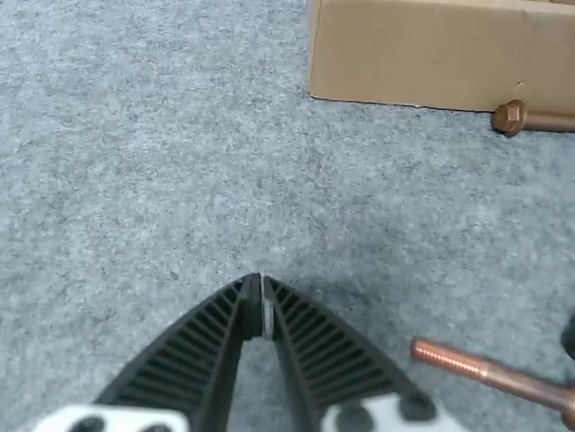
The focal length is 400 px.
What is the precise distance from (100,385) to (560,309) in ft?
0.680

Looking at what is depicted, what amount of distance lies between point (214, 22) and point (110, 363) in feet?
0.743

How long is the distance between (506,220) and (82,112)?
0.241 m

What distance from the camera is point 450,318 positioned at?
186mm

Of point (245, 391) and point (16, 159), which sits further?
point (16, 159)

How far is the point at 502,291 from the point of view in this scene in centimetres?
19.4

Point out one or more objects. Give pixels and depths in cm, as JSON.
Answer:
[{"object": "stray bolt", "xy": [535, 120], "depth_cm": 23.8}]

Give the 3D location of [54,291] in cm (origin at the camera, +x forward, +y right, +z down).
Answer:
(18.1, -10.3, 3.3)

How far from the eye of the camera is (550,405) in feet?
0.540

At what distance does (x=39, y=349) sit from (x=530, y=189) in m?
0.253

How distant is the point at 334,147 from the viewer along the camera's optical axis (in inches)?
9.12

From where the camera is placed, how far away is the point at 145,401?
8.0 centimetres

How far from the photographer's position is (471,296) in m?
0.192

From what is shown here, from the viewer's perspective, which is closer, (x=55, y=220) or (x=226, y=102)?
(x=55, y=220)

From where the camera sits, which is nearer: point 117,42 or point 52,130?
point 52,130

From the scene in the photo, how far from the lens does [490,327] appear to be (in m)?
0.185

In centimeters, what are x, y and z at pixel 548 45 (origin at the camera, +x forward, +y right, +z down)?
(20.7, 13.4, -8.7)

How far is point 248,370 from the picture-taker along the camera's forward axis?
0.170 m
